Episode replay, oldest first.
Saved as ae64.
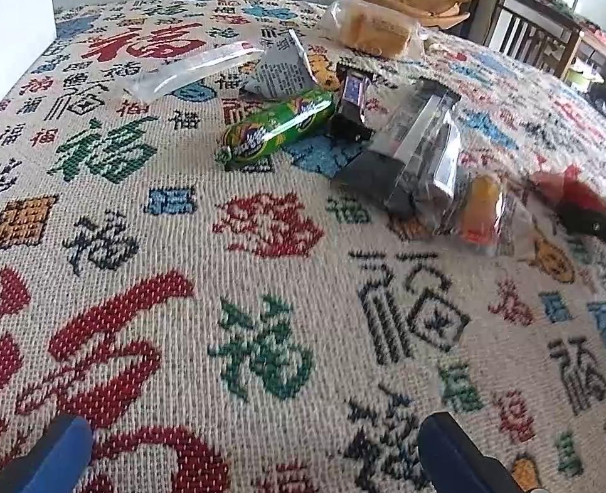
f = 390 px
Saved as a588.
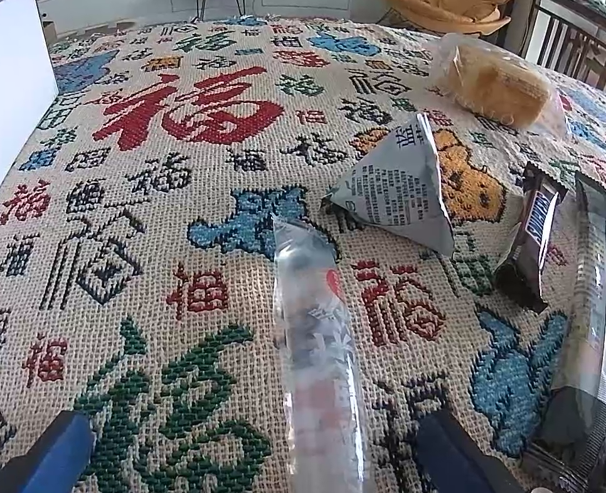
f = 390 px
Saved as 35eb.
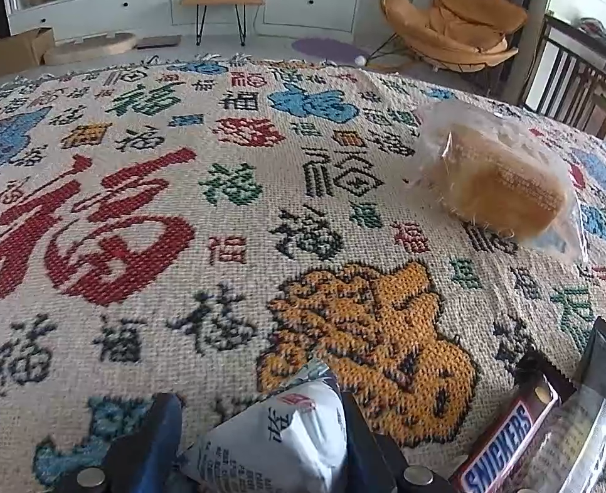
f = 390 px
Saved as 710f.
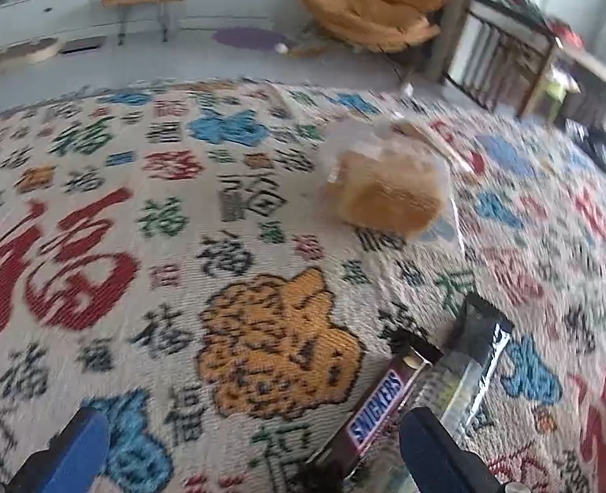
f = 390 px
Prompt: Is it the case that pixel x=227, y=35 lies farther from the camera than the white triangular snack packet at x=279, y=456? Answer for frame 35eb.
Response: yes

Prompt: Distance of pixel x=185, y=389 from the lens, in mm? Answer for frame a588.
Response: 110 millimetres

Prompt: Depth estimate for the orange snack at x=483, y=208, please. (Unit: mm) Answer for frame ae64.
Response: 189 millimetres

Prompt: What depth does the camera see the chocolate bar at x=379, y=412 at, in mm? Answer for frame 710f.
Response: 168 millimetres

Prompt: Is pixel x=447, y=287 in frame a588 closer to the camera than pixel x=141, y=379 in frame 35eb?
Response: no

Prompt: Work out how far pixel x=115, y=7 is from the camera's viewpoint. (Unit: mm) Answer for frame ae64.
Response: 438 millimetres

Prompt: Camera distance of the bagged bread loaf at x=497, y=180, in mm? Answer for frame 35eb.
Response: 190 millimetres

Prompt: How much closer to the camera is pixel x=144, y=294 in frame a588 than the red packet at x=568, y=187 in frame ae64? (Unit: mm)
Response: 96 millimetres

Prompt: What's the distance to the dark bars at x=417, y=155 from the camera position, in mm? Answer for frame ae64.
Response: 212 millimetres

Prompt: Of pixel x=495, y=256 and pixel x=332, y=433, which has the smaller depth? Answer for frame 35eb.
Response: pixel x=332, y=433

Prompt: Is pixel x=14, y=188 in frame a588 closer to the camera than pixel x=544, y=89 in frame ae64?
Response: yes

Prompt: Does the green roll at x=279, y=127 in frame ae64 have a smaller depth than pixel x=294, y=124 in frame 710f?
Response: yes

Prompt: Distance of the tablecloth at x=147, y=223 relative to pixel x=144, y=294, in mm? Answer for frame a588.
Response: 39 millimetres

